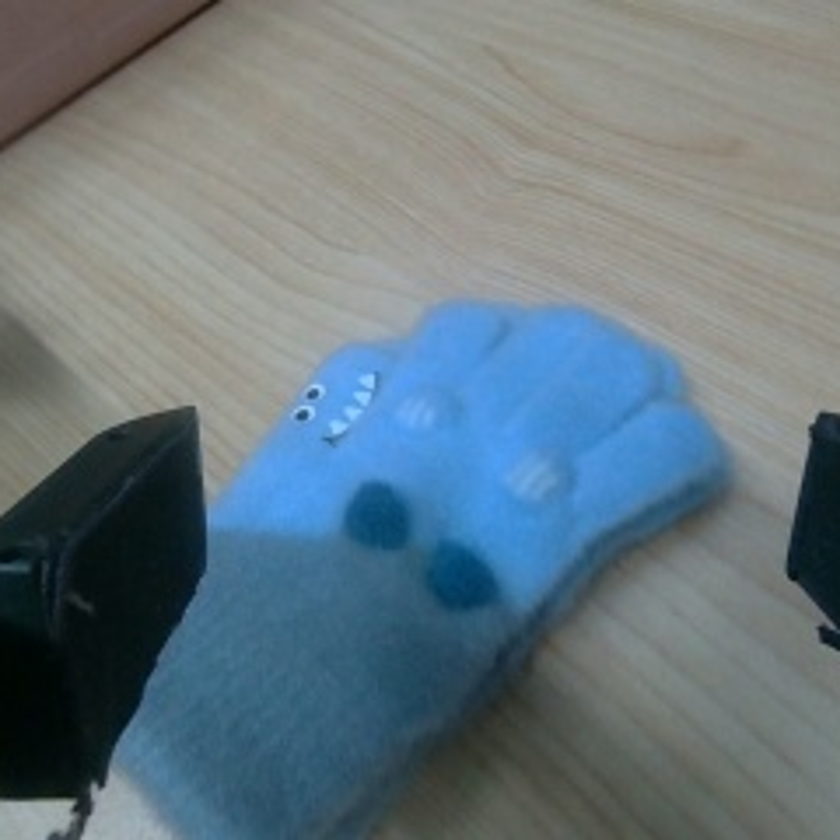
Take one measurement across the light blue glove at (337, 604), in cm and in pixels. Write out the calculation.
Real size ≈ 13.6 cm
Opposite edges: (145, 791), (620, 330)
Size in pixels = √((620 − 145)² + (791 − 330)²) = 662 px
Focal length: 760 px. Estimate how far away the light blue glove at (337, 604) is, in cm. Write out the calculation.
Distance = focal length × real size ÷ size in pixels = 760 × 13.6 ÷ 662 = 15.6 cm
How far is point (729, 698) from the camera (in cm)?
14.5
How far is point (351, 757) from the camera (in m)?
0.12
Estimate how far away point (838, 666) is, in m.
0.14
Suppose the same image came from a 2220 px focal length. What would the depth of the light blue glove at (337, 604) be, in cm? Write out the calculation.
Distance = focal length × real size ÷ size in pixels = 2220 × 13.6 ÷ 662 = 45.6 cm
